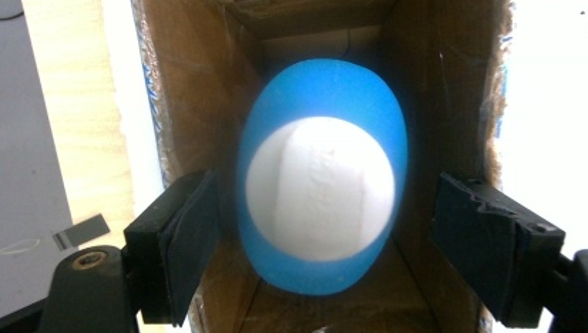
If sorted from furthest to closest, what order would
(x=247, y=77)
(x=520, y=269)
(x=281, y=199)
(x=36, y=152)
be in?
(x=36, y=152), (x=247, y=77), (x=281, y=199), (x=520, y=269)

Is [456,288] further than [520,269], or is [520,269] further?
[456,288]

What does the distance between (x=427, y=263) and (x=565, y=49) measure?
0.713 ft

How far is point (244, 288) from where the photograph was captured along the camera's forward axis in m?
0.150

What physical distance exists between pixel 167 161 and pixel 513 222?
0.092m

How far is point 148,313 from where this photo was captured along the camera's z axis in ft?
0.217

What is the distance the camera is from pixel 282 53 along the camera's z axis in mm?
241

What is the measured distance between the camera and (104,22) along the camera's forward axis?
0.268m

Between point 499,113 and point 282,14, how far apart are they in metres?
0.138

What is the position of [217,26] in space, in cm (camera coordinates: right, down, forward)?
(-3.5, -6.5, 14.2)

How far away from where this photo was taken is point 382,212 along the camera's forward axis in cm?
8.7

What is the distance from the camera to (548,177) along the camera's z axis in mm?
246

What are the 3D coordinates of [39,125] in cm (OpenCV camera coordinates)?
(-81.8, -13.0, 98.6)

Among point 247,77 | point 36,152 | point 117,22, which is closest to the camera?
point 247,77

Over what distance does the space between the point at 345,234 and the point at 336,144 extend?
0.026m

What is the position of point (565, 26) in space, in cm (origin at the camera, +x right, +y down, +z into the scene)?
(20.2, -10.4, 22.8)

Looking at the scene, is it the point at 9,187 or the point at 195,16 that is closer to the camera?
the point at 195,16

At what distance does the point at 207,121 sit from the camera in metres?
0.124

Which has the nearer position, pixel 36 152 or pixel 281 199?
pixel 281 199

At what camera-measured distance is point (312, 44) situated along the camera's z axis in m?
0.238

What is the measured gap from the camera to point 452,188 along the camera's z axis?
8.1 centimetres

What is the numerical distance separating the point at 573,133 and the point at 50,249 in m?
1.372

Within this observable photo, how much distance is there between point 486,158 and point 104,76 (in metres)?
0.307
